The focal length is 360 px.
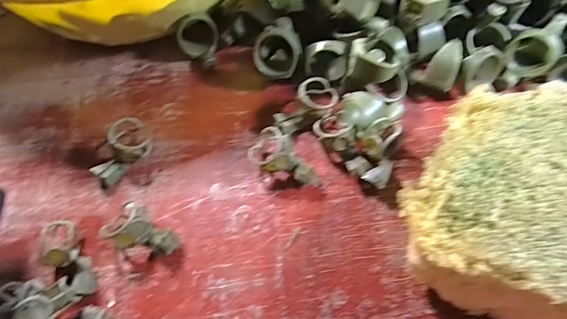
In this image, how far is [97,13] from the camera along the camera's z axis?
0.195 meters

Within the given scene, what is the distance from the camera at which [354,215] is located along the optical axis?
0.611 feet

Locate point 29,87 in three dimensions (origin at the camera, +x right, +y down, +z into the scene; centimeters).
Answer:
(-16.2, -4.6, 23.1)

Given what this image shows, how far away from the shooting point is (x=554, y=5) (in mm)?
206

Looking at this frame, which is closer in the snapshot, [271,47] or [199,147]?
[199,147]

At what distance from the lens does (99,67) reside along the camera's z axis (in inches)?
9.34

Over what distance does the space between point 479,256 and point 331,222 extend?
0.239ft

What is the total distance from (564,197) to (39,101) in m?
0.277

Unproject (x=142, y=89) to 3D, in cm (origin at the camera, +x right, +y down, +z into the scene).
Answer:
(-8.9, -4.4, 22.9)

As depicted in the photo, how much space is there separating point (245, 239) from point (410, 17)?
15.3 centimetres

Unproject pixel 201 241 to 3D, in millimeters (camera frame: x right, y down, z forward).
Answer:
(-42, 42, 184)

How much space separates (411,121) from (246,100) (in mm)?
98

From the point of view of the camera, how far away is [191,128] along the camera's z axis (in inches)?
8.42

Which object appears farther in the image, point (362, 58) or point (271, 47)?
point (271, 47)

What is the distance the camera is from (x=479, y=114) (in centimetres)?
16.7

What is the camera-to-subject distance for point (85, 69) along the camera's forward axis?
9.35 inches

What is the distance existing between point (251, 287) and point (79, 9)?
0.552 feet

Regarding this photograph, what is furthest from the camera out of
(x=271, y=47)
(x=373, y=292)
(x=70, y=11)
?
(x=271, y=47)

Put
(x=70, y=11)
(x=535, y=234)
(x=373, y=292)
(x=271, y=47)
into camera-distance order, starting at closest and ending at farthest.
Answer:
(x=535, y=234) → (x=373, y=292) → (x=70, y=11) → (x=271, y=47)

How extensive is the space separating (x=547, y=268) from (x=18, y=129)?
0.270m

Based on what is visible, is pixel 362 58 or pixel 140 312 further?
pixel 362 58

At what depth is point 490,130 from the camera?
0.157 meters

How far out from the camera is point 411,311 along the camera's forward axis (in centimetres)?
16.4
